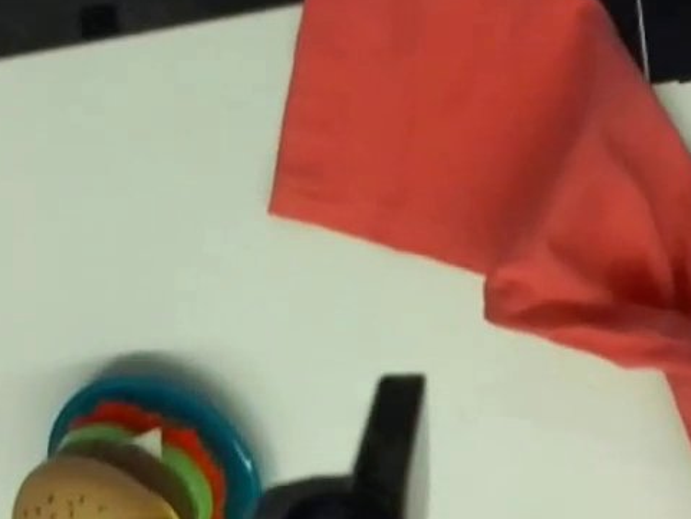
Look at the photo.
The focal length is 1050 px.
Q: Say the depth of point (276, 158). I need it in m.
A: 0.424
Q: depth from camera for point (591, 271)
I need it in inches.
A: 14.1
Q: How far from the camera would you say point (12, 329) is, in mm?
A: 488
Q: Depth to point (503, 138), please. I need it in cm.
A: 38.8
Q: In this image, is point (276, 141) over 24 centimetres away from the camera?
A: yes
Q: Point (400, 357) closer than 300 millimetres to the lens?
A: no
